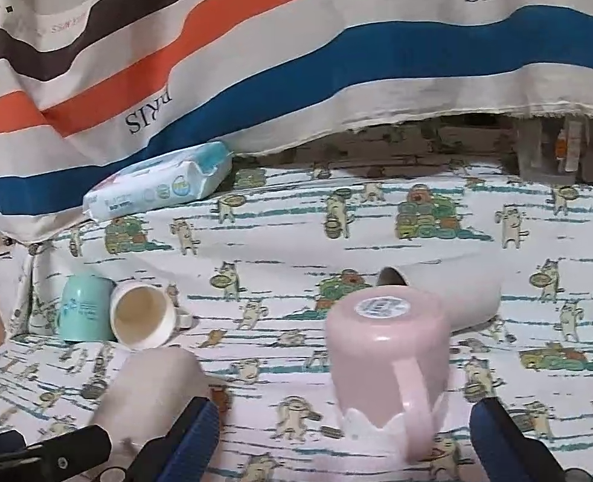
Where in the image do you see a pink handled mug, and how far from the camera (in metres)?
(388,365), 0.198 metres

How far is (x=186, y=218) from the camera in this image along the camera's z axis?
1.503 ft

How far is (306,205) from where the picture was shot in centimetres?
42.2

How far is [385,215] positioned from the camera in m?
0.407

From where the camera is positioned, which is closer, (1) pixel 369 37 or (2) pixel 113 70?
(1) pixel 369 37

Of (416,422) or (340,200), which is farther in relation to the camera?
(340,200)

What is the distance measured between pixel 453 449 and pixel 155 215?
0.432 meters

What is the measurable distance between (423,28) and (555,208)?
0.251m

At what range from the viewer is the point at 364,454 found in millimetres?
214

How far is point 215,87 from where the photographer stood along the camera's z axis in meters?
0.471

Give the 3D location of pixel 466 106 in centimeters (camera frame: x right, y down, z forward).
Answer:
(18.7, -16.2, 37.7)

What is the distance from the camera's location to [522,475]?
59 millimetres

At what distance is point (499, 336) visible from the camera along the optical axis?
0.351m

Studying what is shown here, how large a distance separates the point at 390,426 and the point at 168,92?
516 mm

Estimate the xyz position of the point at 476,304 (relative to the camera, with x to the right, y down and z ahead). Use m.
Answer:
(0.175, 0.059, 0.328)

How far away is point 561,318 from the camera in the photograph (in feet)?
1.152

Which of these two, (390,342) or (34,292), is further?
(34,292)

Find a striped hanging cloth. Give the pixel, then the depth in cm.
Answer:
(285,15), 39.5 cm

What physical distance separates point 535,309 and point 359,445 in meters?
0.285
